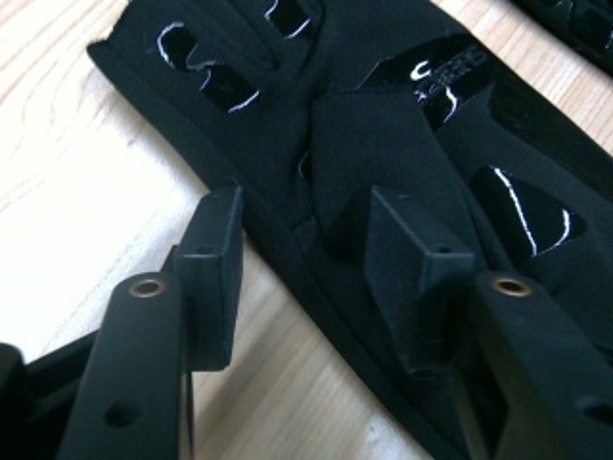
[request] what is distance of pixel (439, 303) to the camera
(in inches) Tell me briefly.
[reply] Roughly 2.9 inches.
[request] how far between pixel (361, 294) and pixel (439, 303)
(in inches) Tell me briefly.
[reply] Estimated: 1.0 inches.
[request] How far do you reckon pixel (403, 336) is from pixel (4, 204) in inches? Tell me briefly.
[reply] That's roughly 4.0 inches.
[request] Farther one, pixel (198, 321) or pixel (361, 294)? Tell me briefly.
[reply] It would be pixel (361, 294).
[request] Depth to pixel (4, 204), please. (in inches) Tell me briefly.
[reply] It's 4.0 inches away.
[request] Checking: how far is pixel (282, 401) from my camera right now in inches? Tell me briefly.
[reply] Roughly 4.0 inches.
[request] If you measured straight from pixel (202, 123) to pixel (282, 401) with a ruler, what would you get in inches? Tell me briefly.
[reply] Estimated: 2.9 inches.
